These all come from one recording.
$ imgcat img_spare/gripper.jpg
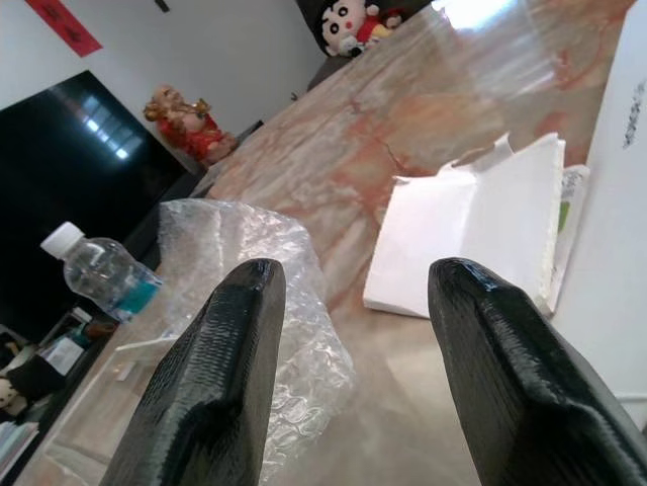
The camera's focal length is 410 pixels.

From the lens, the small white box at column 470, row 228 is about 21 cm away.
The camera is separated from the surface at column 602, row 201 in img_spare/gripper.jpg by 17 cm.
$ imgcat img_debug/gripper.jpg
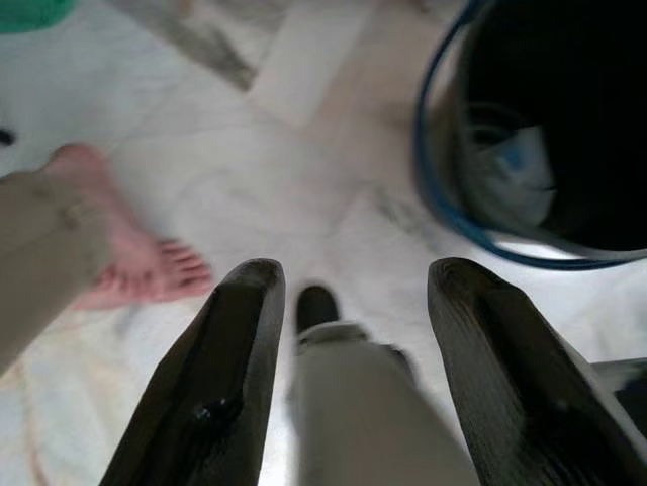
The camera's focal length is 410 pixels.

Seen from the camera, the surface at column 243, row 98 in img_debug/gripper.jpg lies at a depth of 65 cm.
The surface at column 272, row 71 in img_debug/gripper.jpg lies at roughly 65 cm from the camera.
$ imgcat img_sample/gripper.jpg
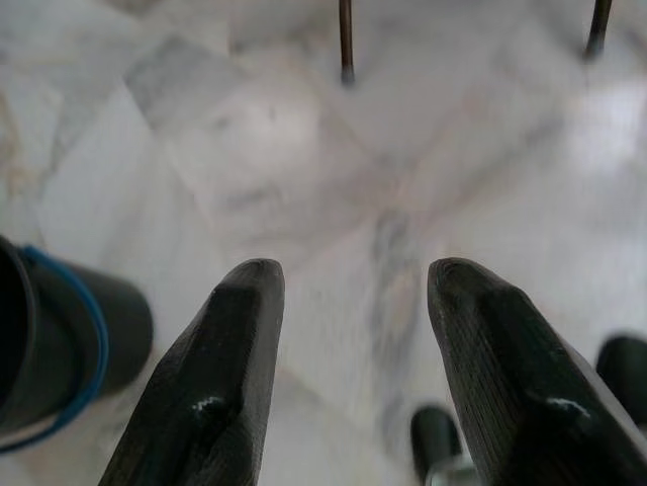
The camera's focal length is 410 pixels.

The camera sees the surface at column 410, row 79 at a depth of 79 cm.
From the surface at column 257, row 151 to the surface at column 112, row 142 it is 33 cm.
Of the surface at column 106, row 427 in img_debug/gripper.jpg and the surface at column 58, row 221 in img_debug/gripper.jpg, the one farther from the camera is the surface at column 106, row 427 in img_debug/gripper.jpg.
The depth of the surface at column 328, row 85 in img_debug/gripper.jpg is 65 cm.
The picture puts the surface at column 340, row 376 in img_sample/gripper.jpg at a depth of 67 cm.
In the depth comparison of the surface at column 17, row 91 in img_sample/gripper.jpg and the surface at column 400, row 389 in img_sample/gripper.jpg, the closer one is the surface at column 400, row 389 in img_sample/gripper.jpg.
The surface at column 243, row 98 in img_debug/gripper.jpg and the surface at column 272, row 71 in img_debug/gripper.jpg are 6 cm apart.
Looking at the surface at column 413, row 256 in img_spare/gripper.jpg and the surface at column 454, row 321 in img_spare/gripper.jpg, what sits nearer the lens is the surface at column 454, row 321 in img_spare/gripper.jpg.
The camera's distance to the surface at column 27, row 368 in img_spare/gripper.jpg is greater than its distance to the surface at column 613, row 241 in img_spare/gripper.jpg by 84 cm.
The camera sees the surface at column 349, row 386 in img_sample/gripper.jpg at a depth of 66 cm.
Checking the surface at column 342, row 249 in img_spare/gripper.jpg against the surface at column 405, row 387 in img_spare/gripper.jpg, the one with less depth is the surface at column 405, row 387 in img_spare/gripper.jpg.
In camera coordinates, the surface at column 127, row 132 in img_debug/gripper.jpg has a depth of 64 cm.
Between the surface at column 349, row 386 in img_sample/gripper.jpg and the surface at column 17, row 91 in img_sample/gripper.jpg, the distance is 100 cm.
